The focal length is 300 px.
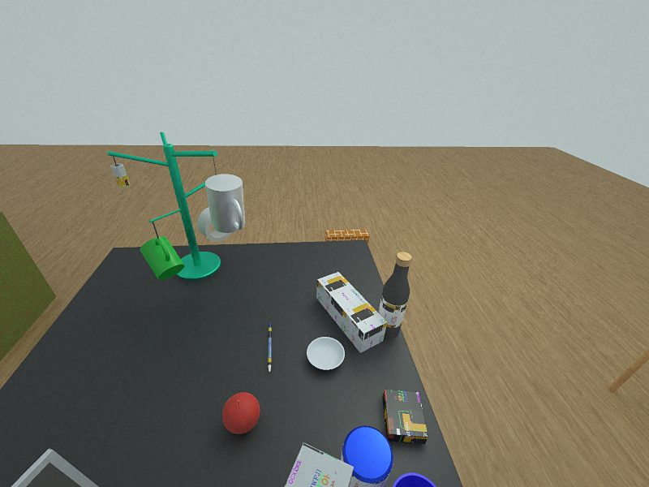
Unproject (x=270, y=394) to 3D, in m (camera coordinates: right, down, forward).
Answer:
(-0.110, 0.308, 0.618)

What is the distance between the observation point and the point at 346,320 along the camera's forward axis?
28.38 inches

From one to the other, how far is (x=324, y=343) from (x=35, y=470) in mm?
496

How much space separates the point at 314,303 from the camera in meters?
0.833

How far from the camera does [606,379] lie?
5.324 ft

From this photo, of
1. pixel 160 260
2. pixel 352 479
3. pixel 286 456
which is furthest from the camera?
pixel 160 260

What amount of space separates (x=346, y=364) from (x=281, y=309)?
229mm

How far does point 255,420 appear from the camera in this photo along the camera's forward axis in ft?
1.777

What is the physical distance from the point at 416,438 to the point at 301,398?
226mm

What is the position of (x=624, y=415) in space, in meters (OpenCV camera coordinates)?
(1.450, 0.834, 1.465)

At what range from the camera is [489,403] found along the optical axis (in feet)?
4.888

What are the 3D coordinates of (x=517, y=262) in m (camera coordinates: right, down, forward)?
(1.564, 0.155, 2.459)

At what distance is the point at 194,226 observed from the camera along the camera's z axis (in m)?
2.721

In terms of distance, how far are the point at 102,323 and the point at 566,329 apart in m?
2.385

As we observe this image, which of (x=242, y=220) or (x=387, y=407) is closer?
(x=387, y=407)

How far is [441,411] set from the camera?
4.753ft

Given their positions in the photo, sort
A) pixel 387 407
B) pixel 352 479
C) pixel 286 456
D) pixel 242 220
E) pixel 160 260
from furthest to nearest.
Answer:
pixel 160 260 > pixel 242 220 > pixel 387 407 > pixel 286 456 > pixel 352 479

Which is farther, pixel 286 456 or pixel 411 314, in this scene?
pixel 411 314

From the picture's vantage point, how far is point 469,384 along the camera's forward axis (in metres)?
1.570

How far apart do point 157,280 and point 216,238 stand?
203mm

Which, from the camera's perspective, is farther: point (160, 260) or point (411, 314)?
point (411, 314)

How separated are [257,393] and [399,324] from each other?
1.150 ft

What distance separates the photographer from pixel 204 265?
3.045 feet
